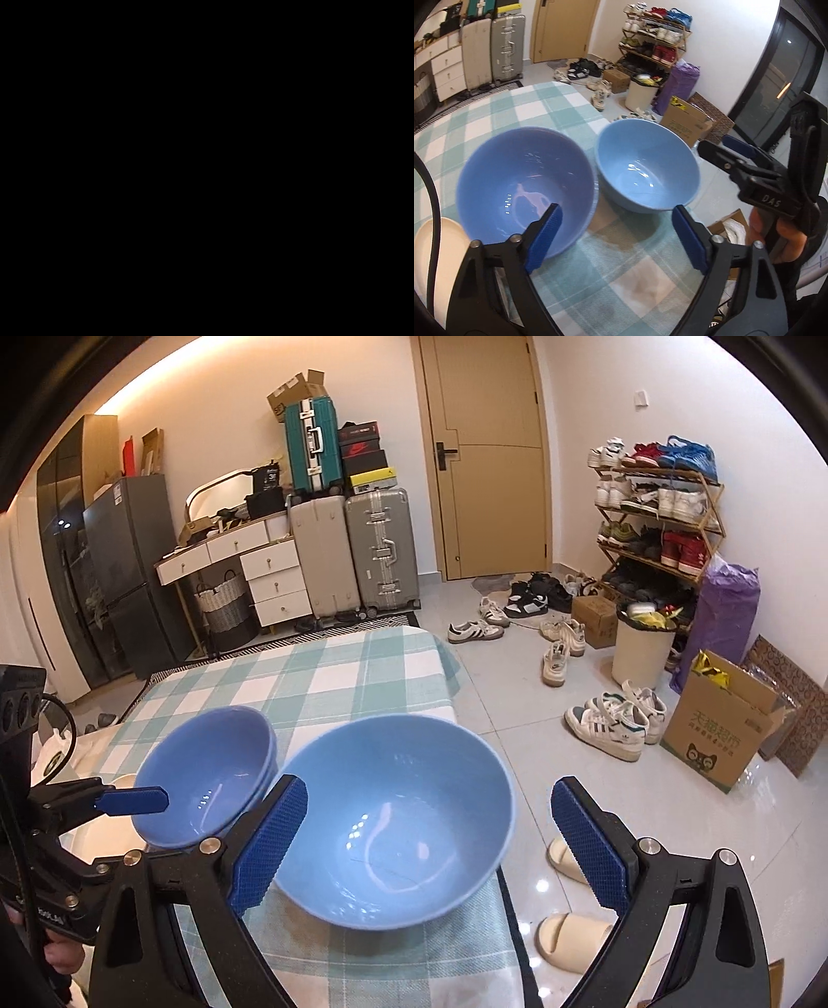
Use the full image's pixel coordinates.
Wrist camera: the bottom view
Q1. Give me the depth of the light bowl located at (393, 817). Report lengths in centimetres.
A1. About 29.5 cm

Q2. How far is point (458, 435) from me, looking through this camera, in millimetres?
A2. About 2048 mm

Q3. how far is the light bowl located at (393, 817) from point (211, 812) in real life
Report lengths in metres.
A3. About 0.233 m

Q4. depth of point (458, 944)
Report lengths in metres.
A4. About 0.204 m

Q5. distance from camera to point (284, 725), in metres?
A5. About 0.463 m

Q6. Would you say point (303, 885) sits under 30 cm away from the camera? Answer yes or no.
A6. Yes

